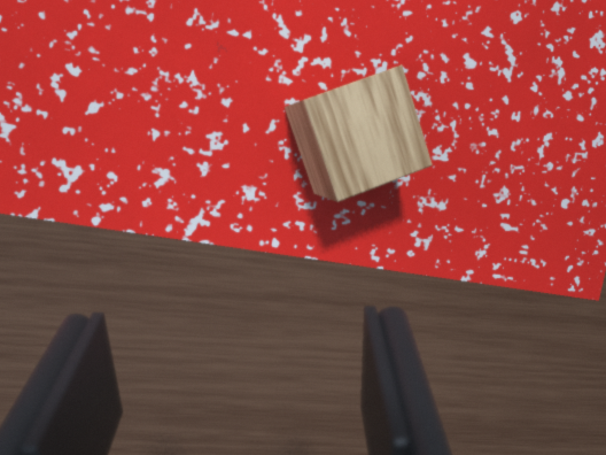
Depth to the block near <359, 135>, please. Measure in mm. No need to be exact. Return JSON. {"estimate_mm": 198}
Depth to point <397, 194>, please. Measure in mm. No need to be exact. Return JSON. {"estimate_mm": 243}
Depth to point <378, 288>, please. Measure in mm. No need to be exact. Return JSON. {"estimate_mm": 247}
Depth to point <386, 247>, please. Measure in mm. No need to be exact. Return JSON. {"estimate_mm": 245}
Depth to point <207, 187>, please. Measure in mm. No need to be exact. Return JSON. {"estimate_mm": 226}
